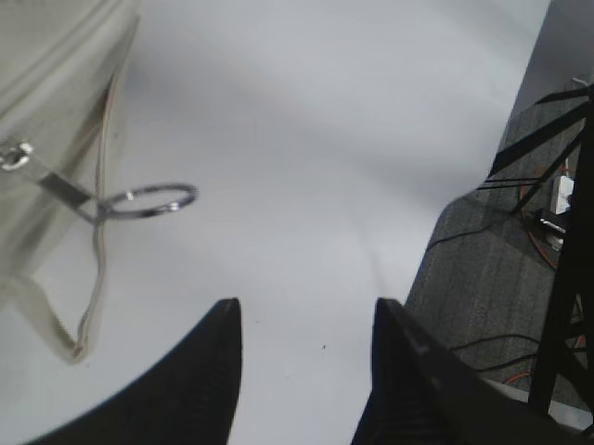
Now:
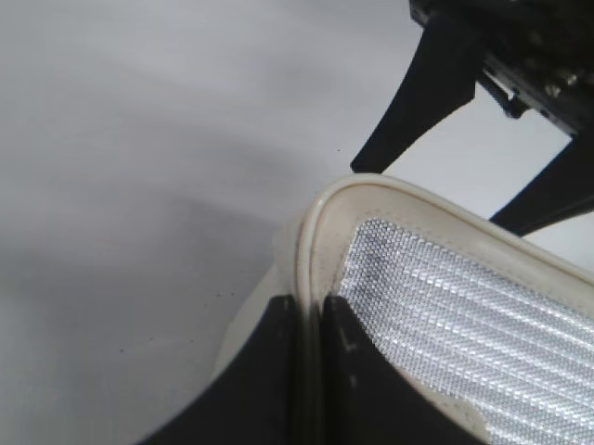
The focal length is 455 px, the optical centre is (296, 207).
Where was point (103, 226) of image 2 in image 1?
out of view
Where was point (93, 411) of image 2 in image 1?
out of view
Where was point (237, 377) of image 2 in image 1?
on the gripper
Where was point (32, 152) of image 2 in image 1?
out of view
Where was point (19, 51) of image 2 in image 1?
out of view
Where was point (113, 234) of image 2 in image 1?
out of view
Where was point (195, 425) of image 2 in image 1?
on the gripper
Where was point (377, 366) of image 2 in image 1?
on the gripper
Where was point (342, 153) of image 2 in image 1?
out of view
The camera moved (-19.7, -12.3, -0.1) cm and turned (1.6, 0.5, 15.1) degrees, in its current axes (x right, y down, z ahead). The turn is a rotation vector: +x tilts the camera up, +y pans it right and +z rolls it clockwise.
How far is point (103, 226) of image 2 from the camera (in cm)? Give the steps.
Match in image 1: out of view, so can't triangulate
Depth ≈ 24.8 cm
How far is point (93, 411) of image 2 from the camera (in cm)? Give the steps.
Match in image 1: out of view, so can't triangulate
Depth ≈ 21.2 cm
